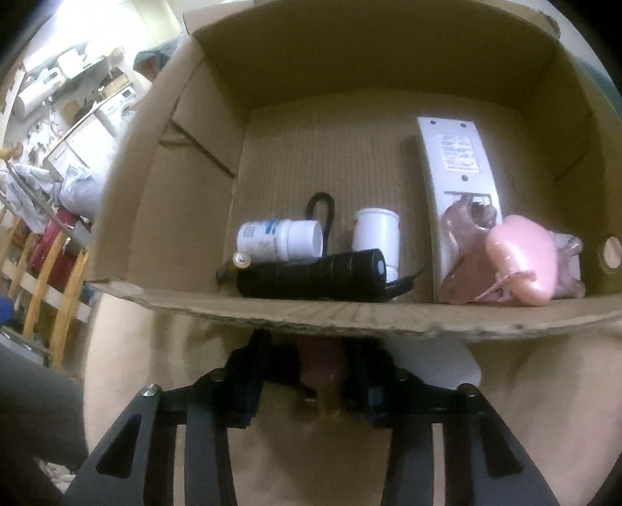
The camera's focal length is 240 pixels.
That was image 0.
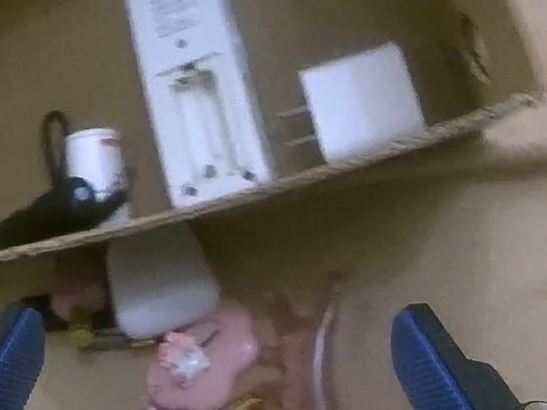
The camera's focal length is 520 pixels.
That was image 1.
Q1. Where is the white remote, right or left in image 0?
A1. Right

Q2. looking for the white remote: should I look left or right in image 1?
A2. Left

